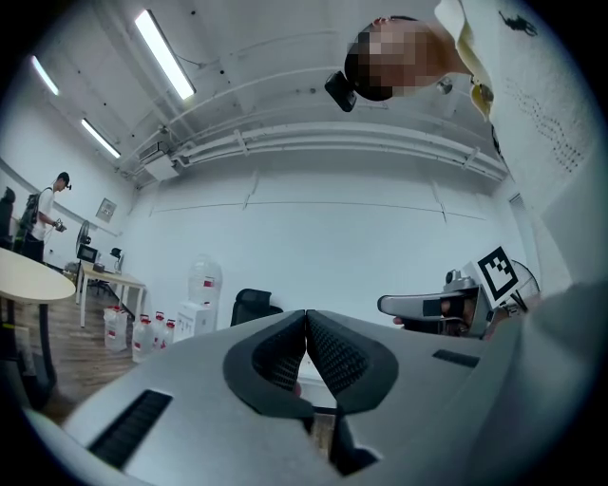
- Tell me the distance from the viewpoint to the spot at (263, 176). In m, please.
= 2.13
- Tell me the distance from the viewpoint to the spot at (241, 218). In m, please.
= 1.84
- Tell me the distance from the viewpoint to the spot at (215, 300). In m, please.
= 1.43
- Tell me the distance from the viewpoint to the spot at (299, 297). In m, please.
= 1.37
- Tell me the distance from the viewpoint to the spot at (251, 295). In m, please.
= 1.27
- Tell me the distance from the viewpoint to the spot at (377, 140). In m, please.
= 1.43
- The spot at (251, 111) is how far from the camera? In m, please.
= 1.83
